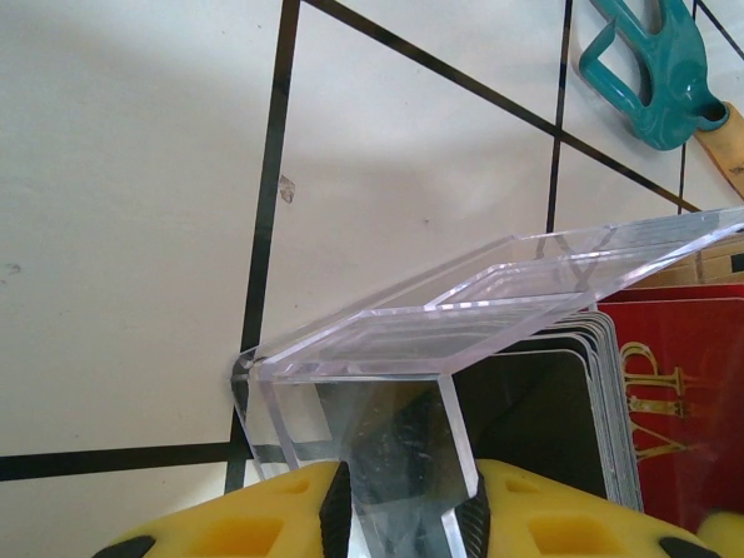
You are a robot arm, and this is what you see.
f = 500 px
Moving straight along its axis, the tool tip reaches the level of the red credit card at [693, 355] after 0.016 m.
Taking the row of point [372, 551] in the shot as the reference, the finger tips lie above it.
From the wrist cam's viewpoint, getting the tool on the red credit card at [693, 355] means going up.
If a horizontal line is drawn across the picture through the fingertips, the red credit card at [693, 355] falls above it.
